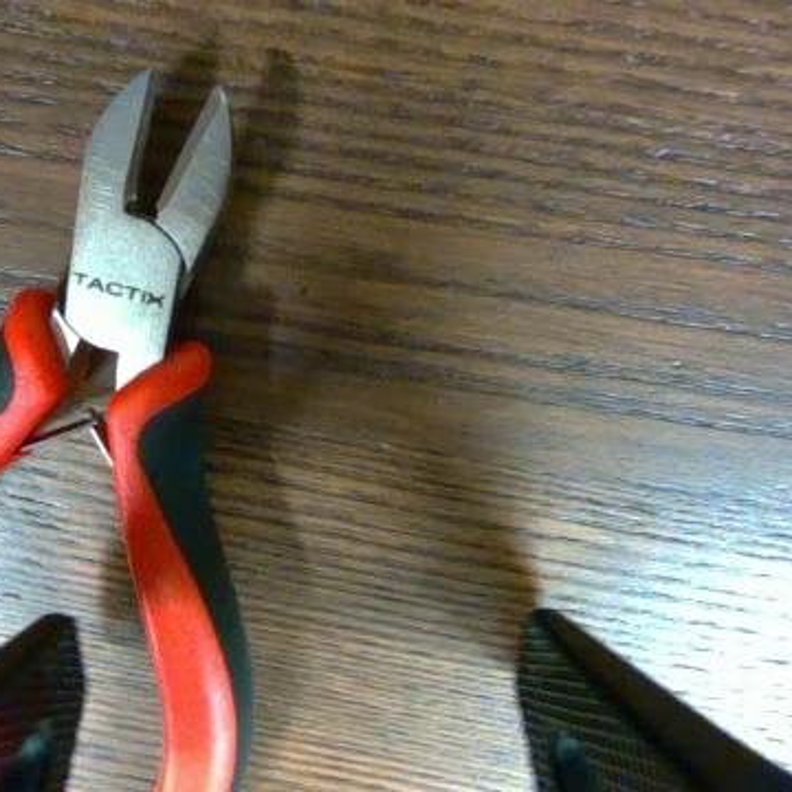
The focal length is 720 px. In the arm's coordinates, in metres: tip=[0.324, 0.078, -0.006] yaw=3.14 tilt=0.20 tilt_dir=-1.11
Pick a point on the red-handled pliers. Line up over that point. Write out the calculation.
Red-handled pliers: at (111, 306)
Where the gripper would land: (301, 632)
Offset right in the image ≈ -0.020 m
Offset up in the image ≈ 0.047 m
Image right, in the arm's axes = (cos(yaw), sin(yaw)) = (cos(3.14), sin(3.14)) = (-1.000, 0.002)
Image up, in the arm's axes = (-sin(yaw), cos(yaw)) = (-0.002, -1.000)
Move = offset right × image right + offset up × image up = -0.020 × (-1.000, 0.002) + 0.047 × (-0.002, -1.000) = (0.020, -0.047) m
Goal = tip + move = (0.324, 0.078) + (0.020, -0.047) = (0.344, 0.031) m
Distance to move = √(0.020² + (-0.047)²) = 0.051 m
Lined up to begin with (within 0.02 m)? 0.051 ≥ 0.02, so no
